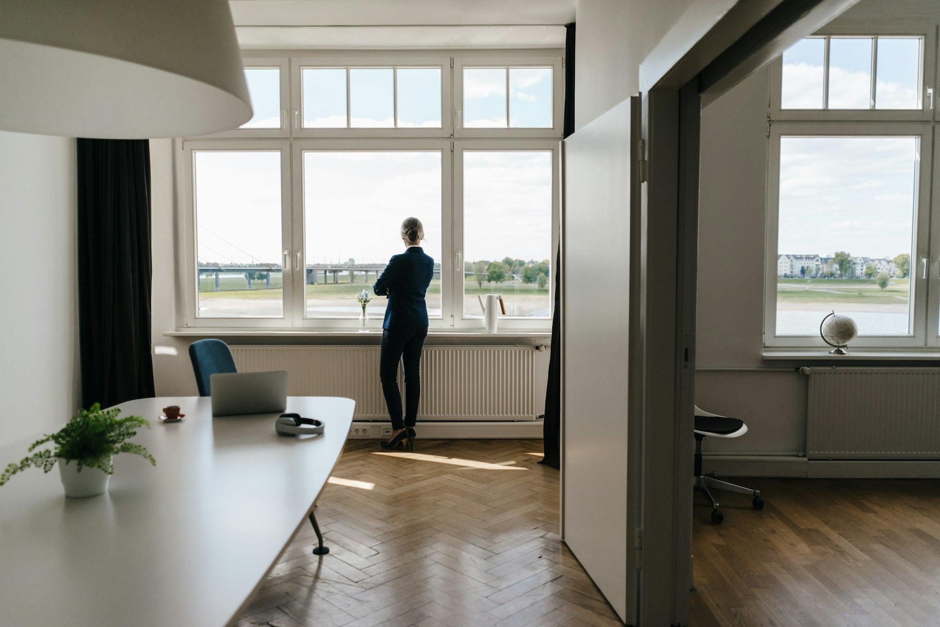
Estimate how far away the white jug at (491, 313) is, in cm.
494.9
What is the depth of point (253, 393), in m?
2.641
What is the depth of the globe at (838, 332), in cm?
416.8
